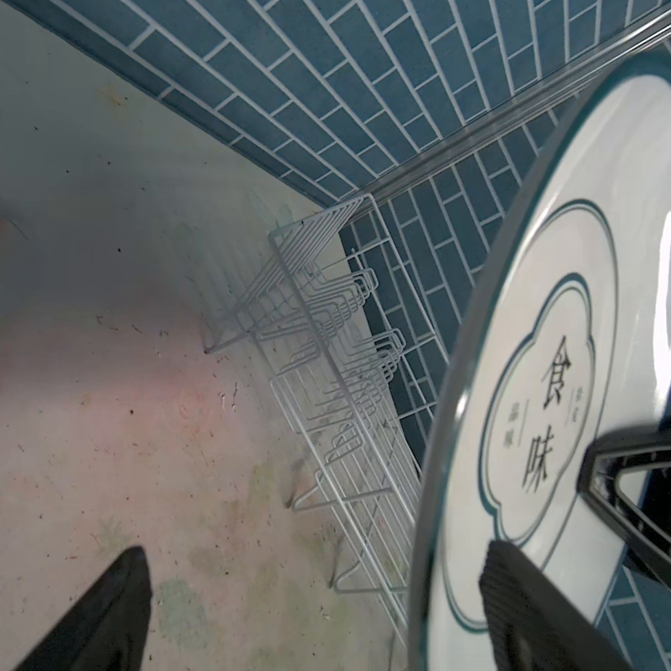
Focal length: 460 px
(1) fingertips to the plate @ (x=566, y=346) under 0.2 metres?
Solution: yes
